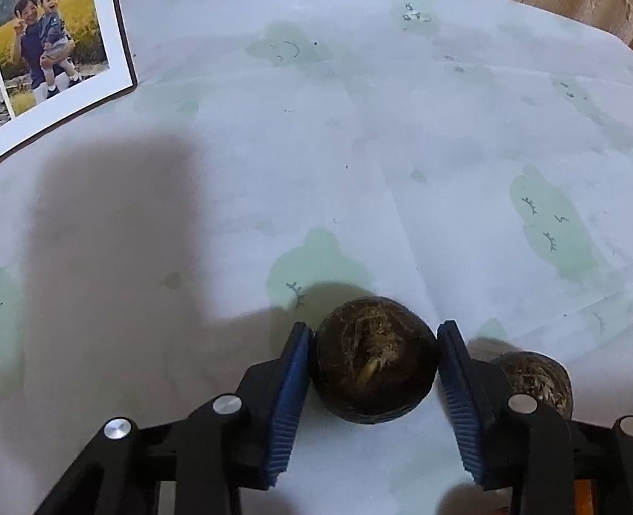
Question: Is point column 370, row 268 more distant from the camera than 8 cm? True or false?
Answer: True.

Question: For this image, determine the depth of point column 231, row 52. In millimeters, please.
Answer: 221 mm.

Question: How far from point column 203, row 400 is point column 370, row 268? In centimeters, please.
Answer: 8.0 cm.

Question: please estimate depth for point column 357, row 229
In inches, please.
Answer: 6.2 in.

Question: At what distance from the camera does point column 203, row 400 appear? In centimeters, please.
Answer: 11.9 cm.

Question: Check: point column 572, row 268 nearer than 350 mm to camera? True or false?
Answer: True.

